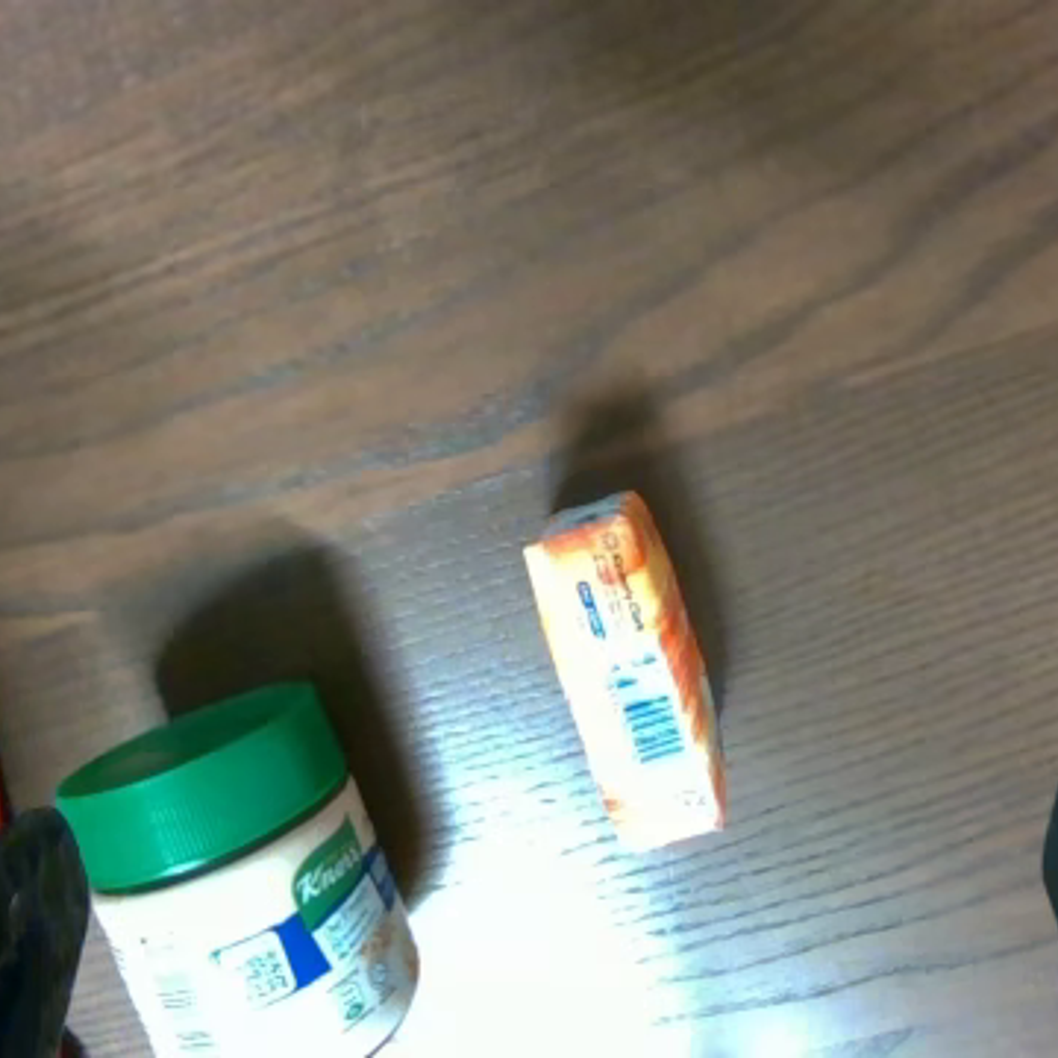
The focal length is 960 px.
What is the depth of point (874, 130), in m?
0.240
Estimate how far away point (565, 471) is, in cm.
25.5
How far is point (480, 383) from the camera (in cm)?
25.4
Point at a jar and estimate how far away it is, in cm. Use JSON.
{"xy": [245, 897], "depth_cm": 20.8}
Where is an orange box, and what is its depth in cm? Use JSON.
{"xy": [630, 665], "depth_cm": 20.6}
